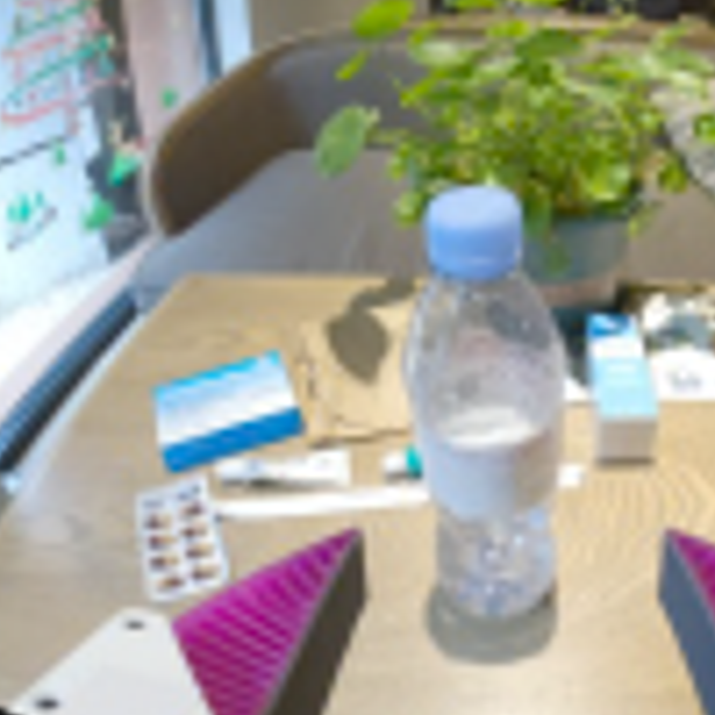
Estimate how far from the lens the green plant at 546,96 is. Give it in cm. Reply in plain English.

I'd say 36.7 centimeters.

